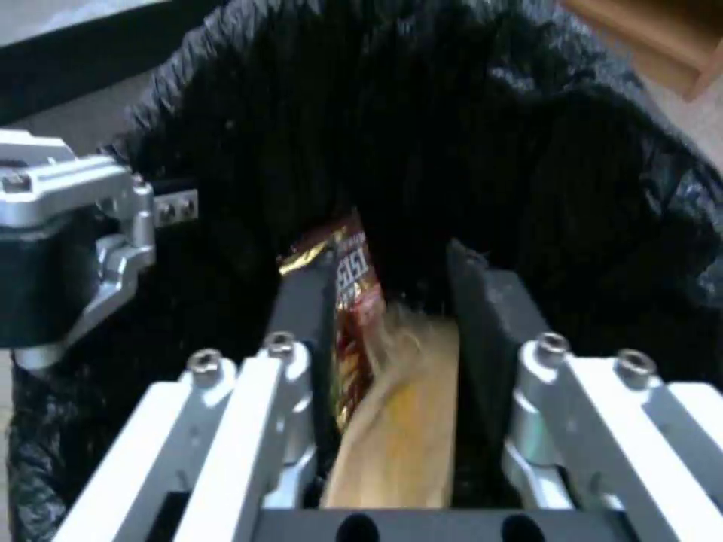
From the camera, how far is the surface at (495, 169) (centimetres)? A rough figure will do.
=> 21 cm
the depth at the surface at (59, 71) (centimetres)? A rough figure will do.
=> 47 cm
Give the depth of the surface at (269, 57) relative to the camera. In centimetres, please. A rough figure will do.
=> 19 cm
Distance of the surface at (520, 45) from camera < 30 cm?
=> yep
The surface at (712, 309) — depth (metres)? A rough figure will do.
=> 0.13 m
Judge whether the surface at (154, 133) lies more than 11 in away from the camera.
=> nope
